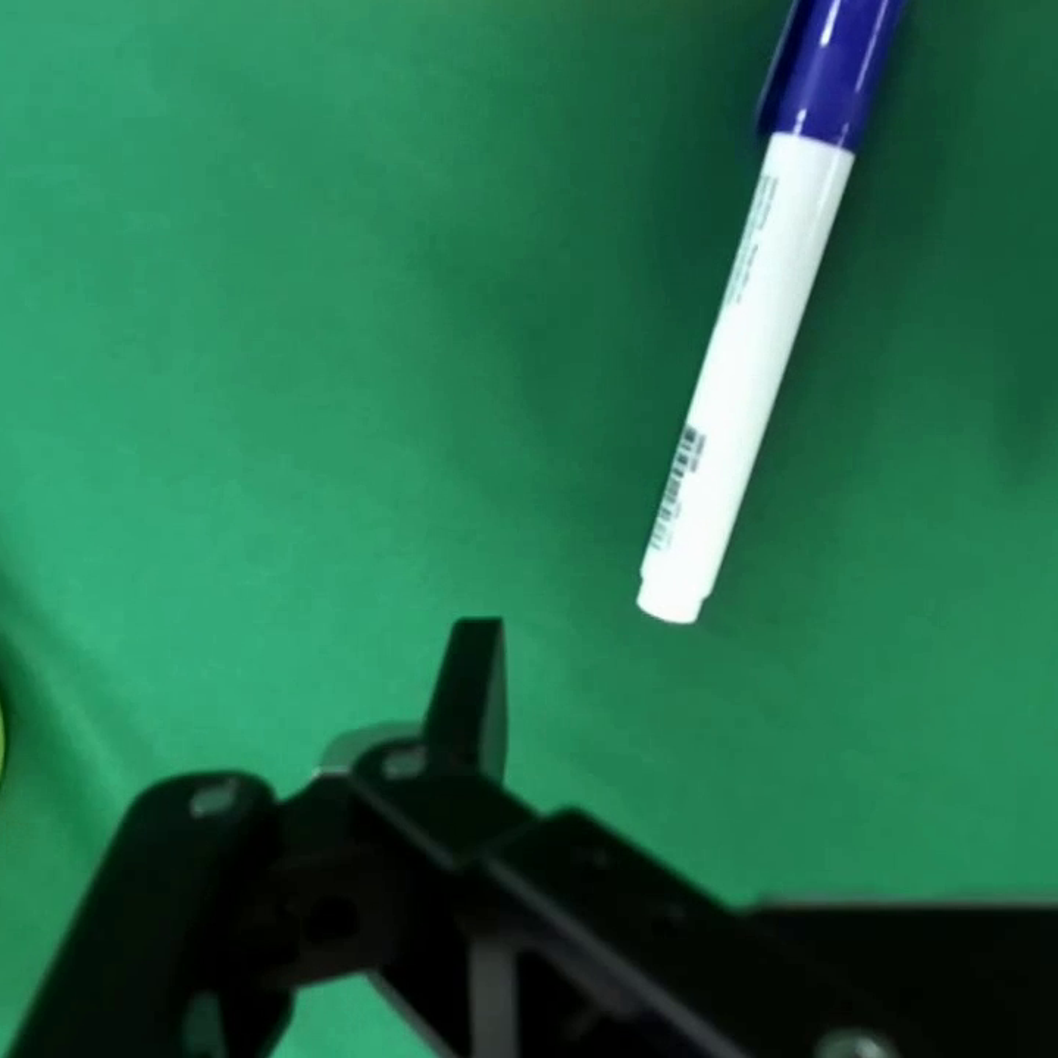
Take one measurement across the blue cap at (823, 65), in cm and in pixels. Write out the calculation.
True span ≈ 1.9 cm
Opposite edges: (777, 49), (875, 83)
Span in pixels = sqrt((875 - 777)^2 + (83 - 49)^2) = 104 px
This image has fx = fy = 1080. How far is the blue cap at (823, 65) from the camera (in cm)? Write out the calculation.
Distance = focal length * true span / span in pixels = 1080 * 1.9 / 104 = 19.7 cm
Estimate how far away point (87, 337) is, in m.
0.208
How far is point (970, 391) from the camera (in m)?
0.223
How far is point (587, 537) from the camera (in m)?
0.227
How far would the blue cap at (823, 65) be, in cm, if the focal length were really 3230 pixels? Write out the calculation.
Distance = focal length * true span / span in pixels = 3230 * 1.9 / 104 = 59.0 cm
